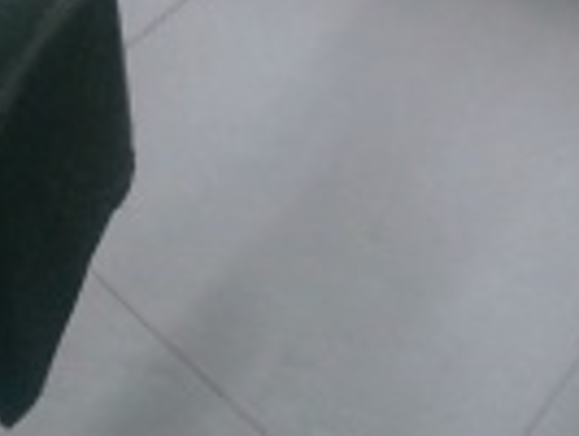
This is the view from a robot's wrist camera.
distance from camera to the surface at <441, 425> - 14.8 cm
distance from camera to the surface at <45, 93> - 9.0 cm
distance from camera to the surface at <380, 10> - 17.5 cm
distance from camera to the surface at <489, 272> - 15.7 cm
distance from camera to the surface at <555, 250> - 16.0 cm
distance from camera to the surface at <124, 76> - 11.1 cm
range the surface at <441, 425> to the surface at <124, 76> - 7.4 cm
